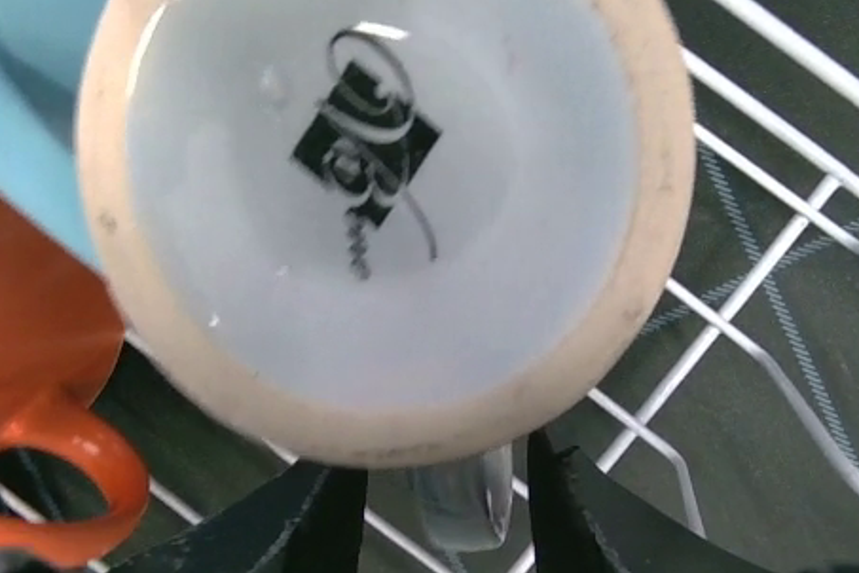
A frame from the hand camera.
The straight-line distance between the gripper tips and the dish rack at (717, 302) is 8.8 centimeters.
